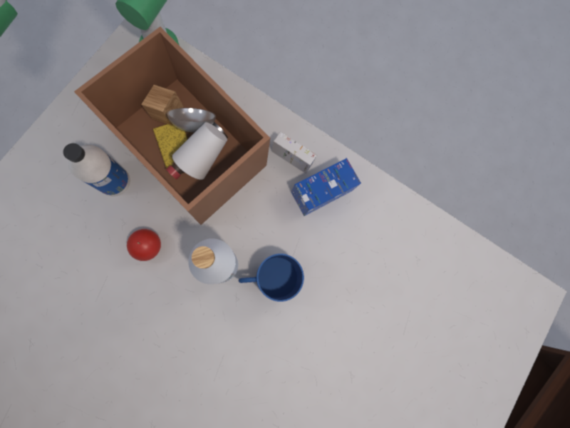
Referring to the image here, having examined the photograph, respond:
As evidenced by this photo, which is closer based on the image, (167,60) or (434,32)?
(167,60)

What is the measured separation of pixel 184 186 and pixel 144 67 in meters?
0.252

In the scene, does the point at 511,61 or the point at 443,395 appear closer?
the point at 443,395

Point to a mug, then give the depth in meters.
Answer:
[278,277], 0.799 meters

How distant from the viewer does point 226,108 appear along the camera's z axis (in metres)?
0.719

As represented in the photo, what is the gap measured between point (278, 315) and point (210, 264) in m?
0.336

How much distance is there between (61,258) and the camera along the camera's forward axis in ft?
2.524

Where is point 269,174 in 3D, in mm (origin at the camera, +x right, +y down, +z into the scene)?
(-35, -90, 842)

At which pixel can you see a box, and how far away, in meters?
(325,187), 0.771 meters

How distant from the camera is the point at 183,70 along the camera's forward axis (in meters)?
0.760

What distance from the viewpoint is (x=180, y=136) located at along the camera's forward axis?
2.634ft

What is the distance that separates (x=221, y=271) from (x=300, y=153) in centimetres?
32.8

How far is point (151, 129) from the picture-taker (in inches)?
32.73

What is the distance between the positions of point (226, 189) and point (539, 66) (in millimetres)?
1891

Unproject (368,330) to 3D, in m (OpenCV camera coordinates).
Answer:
(0.182, 0.254, 0.801)

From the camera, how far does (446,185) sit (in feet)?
5.488

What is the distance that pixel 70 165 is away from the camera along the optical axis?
0.652 meters

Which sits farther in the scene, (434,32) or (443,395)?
(434,32)

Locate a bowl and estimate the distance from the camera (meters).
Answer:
(190, 116), 0.770 meters

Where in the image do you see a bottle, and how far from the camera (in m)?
(208,258), 0.502 m

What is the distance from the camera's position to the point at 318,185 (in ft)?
2.527
